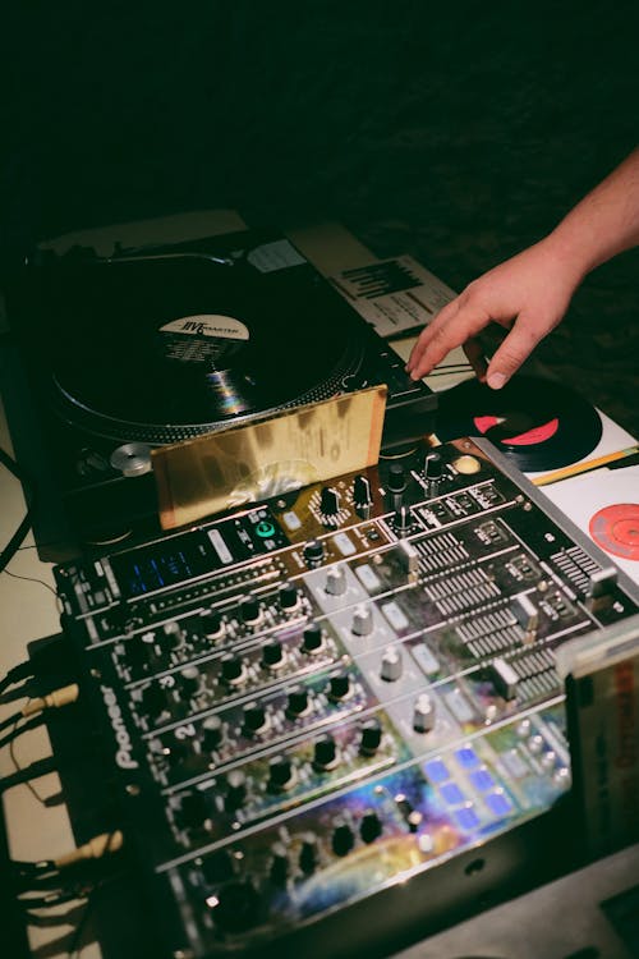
The red record label seen at (522, 437) or the spot at pixel (459, 654), farther from camera?
1. the spot at pixel (459, 654)
2. the red record label seen at (522, 437)
Answer:
2
The vinyl record seen at (191, 344) or the spot at pixel (486, 523), farther from camera?
1. the vinyl record seen at (191, 344)
2. the spot at pixel (486, 523)
Answer:
1
What's the camera's distance to the spot at pixel (226, 413)?
1. 114.5 centimeters
2. 18.2 centimeters
3. 62.0 centimeters
4. 33.6 centimeters
Answer:
1
